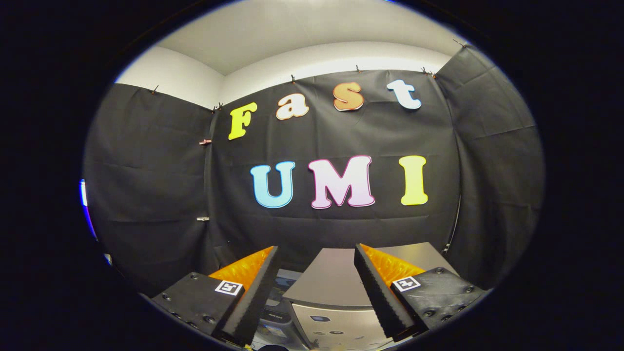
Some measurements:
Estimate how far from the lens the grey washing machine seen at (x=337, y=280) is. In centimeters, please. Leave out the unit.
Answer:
32.1
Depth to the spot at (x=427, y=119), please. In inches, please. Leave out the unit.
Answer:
28.4
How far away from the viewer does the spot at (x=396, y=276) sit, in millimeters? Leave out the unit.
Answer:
78
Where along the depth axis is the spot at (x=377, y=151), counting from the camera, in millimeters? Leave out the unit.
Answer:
811
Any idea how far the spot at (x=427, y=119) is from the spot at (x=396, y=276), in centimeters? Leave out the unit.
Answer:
102.9
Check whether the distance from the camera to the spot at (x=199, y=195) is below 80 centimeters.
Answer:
no
